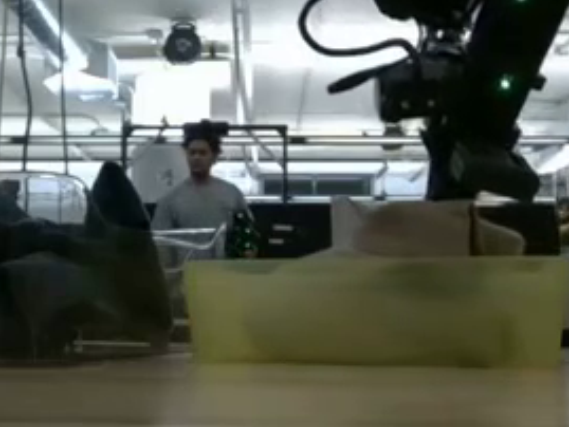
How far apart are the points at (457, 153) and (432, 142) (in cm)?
8.8
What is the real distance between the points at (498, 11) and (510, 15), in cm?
1.0
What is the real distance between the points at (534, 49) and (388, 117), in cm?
10.9
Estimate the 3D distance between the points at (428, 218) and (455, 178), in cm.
11.4
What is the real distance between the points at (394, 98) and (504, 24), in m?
0.09
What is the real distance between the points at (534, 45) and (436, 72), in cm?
6.8
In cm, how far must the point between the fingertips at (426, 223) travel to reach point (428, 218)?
1.0
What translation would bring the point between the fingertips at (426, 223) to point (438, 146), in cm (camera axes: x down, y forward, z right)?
-6.1, -2.7, 0.3
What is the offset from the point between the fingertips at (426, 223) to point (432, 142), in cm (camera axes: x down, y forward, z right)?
-6.4, -2.8, -0.2
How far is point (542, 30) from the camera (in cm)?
47.4
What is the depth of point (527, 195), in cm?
46.3
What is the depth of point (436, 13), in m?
0.51
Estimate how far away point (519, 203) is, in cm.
46.7
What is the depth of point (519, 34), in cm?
47.4
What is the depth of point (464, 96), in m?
0.50
